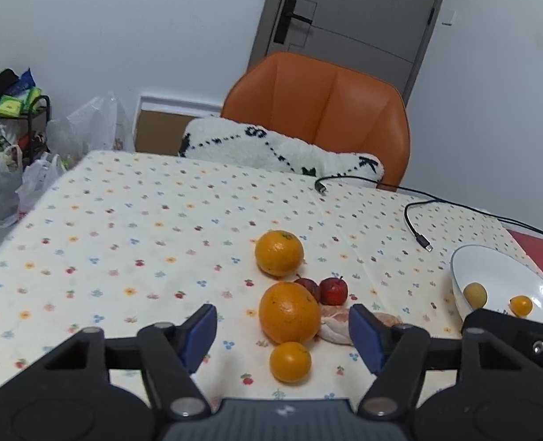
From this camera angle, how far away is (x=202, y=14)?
4.188ft

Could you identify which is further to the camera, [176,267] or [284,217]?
[284,217]

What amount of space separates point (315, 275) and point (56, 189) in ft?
0.896

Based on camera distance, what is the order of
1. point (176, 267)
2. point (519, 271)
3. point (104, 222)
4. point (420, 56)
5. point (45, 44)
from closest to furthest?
point (176, 267) → point (104, 222) → point (519, 271) → point (45, 44) → point (420, 56)

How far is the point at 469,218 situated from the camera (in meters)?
0.504

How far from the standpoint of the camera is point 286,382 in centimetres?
18.3

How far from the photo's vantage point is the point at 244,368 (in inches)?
7.32

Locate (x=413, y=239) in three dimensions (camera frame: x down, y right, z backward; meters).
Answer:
(0.023, 0.176, -0.383)

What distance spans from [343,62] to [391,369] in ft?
5.458

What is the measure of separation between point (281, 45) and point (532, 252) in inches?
53.48

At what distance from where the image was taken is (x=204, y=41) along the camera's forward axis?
1353 millimetres

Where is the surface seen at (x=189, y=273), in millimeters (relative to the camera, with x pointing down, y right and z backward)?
(40, -63, -244)

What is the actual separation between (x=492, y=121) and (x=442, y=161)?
32.7 centimetres

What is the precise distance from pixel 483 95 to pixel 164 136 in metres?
1.430

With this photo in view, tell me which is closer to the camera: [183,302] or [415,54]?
[183,302]

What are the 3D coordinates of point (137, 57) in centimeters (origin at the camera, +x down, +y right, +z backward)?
(-77.6, -64.0, -133.1)

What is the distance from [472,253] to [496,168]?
3.183 feet

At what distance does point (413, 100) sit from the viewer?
157.5 cm

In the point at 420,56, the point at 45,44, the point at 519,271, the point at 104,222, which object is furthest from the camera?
the point at 420,56

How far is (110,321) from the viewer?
18.8 centimetres

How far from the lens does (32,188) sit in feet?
3.396

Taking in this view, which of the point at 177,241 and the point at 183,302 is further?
the point at 177,241

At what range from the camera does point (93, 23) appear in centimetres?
118.7
